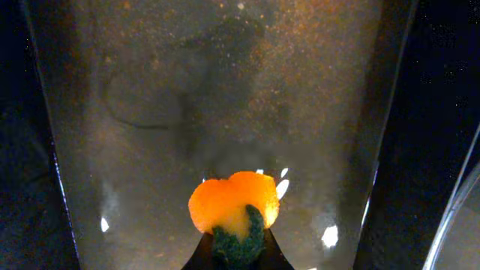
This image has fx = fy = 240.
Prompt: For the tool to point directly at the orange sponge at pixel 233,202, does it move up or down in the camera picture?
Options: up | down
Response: up

